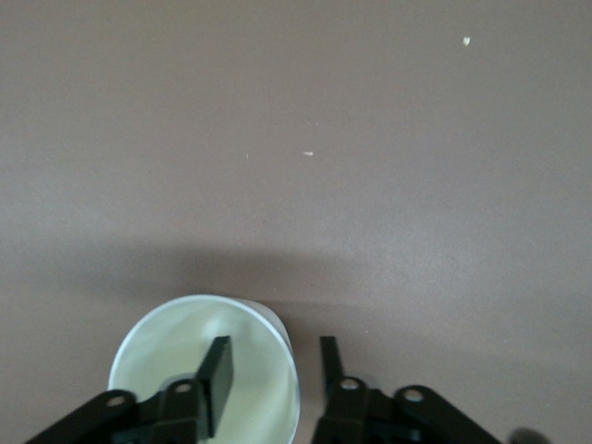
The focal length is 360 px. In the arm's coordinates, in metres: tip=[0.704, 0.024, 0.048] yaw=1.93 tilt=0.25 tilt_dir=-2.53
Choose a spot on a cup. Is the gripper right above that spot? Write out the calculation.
Cup: pixel (166, 356)
Where the gripper would land: (280, 341)
Error right in the image ~ -0.055 m
Error up in the image ~ -0.003 m
Image right, in the arm's axes = (cos(yaw), sin(yaw)) = (cos(1.93), sin(1.93)) = (-0.352, 0.936)
Image up, in the arm's axes = (-sin(yaw), cos(yaw)) = (-0.936, -0.352)
Move = error right * image right + error up * image up = -0.055 * (-0.352, 0.936) + (-0.003) * (-0.936, -0.352) = (0.022, -0.050) m
New position = tip + move = (0.704, 0.024) + (0.022, -0.050) = (0.726, -0.026) m
Distance to move = sqrt(0.022**2 + (-0.050)**2) = 0.055 m
Lined up (within 0.02 m)? 0.055 >= 0.02, so no
